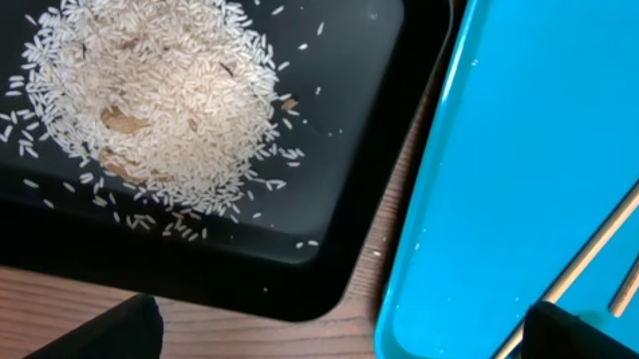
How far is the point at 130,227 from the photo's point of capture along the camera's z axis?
24.7 centimetres

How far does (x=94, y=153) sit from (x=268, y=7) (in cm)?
11.6

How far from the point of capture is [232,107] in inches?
8.59

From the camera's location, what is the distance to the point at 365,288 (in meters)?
0.278

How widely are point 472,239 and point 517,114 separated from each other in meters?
0.081

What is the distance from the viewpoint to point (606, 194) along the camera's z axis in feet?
0.851

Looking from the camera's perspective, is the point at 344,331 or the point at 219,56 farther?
the point at 344,331

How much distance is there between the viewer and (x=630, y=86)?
23.4 cm

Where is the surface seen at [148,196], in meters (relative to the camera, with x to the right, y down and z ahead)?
(-0.092, 0.009, 0.241)

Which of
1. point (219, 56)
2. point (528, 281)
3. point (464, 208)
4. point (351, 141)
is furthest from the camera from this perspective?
point (528, 281)

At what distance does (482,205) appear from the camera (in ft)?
0.842

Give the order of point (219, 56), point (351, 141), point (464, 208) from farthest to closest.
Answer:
point (464, 208)
point (351, 141)
point (219, 56)

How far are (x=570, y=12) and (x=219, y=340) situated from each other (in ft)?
0.925

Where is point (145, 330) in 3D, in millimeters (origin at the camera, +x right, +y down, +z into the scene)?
(-35, 31, 91)

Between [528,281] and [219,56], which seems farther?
[528,281]

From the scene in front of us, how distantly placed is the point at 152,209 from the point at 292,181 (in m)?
0.078

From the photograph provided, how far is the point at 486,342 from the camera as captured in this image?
11.79 inches

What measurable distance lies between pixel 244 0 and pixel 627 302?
0.310 meters

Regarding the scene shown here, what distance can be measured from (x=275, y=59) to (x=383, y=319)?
16.4 centimetres

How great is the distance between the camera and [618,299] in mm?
289

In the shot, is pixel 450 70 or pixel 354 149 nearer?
pixel 450 70

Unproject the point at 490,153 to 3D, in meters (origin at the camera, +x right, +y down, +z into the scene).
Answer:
(0.099, -0.015, 0.244)

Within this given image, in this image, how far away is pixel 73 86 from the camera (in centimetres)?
21.3
